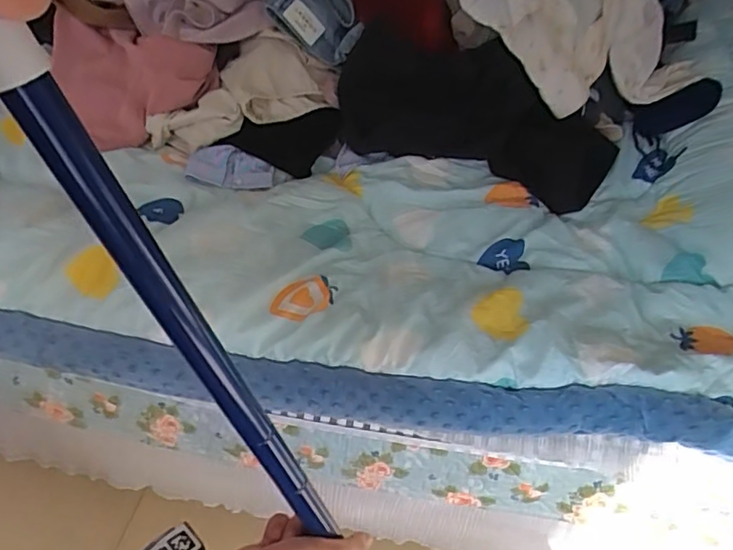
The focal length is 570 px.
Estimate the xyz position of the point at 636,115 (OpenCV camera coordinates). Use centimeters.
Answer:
(48.9, -29.0, 103.1)

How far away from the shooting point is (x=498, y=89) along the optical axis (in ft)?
3.037

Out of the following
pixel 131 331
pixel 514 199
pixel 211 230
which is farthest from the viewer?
pixel 514 199

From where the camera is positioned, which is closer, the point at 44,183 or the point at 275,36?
the point at 44,183

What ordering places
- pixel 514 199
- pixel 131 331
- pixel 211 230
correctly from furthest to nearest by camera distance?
pixel 514 199
pixel 211 230
pixel 131 331

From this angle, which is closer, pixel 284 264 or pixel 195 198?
pixel 284 264

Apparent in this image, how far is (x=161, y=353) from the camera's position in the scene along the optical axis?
0.738 meters

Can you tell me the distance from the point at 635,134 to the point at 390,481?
2.440ft

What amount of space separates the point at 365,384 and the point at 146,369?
28.4cm

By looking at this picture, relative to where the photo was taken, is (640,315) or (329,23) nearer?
(640,315)

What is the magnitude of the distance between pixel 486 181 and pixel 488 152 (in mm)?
52

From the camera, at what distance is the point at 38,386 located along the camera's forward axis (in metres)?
0.809

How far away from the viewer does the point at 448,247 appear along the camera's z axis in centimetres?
88.0

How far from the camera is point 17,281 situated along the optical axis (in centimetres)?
76.0

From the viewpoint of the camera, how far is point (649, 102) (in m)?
1.015

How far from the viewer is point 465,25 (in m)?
0.918

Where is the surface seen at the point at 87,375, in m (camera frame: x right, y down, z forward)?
(-0.371, 0.134, 0.758)

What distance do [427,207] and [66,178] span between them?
2.365 ft

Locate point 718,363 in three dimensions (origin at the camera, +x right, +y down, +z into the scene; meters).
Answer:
(0.434, 0.110, 0.702)

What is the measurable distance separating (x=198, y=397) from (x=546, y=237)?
556 millimetres

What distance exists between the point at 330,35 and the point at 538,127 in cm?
39.7

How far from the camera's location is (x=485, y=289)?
31.67 inches

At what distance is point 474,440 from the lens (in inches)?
28.75
